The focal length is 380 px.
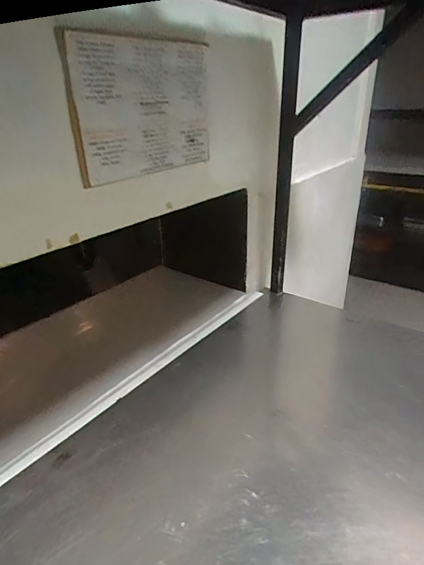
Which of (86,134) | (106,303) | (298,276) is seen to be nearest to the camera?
(86,134)

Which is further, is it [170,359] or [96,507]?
[170,359]

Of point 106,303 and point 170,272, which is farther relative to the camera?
point 170,272

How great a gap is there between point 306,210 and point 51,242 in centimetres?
90.1

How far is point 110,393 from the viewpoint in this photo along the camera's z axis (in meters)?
0.660

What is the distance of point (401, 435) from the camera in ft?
1.823

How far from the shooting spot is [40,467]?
0.514 meters

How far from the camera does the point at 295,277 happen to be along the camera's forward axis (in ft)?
4.801

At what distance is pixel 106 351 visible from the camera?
88.9cm

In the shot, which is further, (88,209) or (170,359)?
(170,359)

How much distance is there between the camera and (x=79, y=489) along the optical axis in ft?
1.583

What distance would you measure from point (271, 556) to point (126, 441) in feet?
0.795

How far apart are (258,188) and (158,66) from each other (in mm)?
384

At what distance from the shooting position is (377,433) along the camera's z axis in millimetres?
560

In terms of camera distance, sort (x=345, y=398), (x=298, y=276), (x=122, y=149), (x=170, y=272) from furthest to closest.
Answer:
1. (x=298, y=276)
2. (x=170, y=272)
3. (x=345, y=398)
4. (x=122, y=149)

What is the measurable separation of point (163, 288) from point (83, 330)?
0.240 metres

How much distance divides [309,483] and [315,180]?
85.4cm

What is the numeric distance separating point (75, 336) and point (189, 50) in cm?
62.2

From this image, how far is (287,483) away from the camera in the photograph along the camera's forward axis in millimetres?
484

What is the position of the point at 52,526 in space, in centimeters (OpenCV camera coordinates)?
(-18.2, 27.9, 43.7)

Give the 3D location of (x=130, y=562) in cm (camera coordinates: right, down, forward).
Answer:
(-8.5, 29.4, 40.2)

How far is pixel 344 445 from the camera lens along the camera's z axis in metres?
0.536

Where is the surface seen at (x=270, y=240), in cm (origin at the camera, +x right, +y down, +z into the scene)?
(14.6, -10.6, 95.5)
